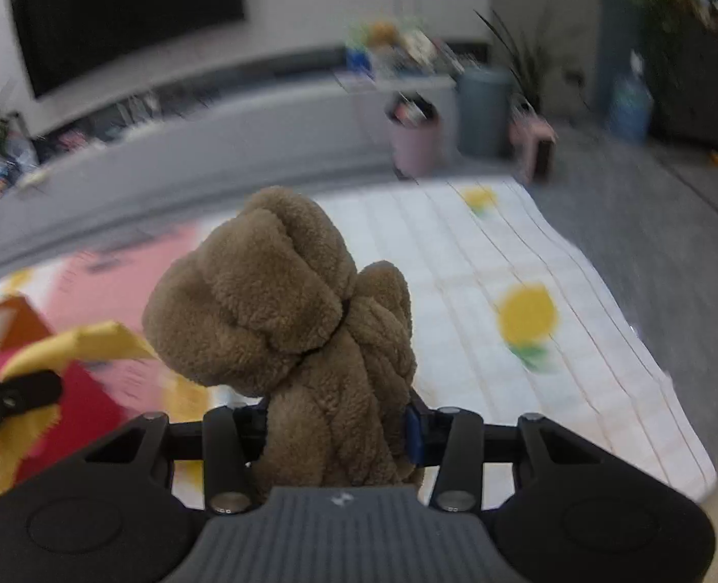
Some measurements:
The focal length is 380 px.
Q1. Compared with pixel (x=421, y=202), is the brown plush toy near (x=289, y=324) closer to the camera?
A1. Yes

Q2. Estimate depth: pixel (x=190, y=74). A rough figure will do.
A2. Approximately 1.5 m

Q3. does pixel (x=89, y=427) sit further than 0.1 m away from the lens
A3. Yes

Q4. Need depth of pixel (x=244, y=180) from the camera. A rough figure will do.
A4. Approximately 1.6 m

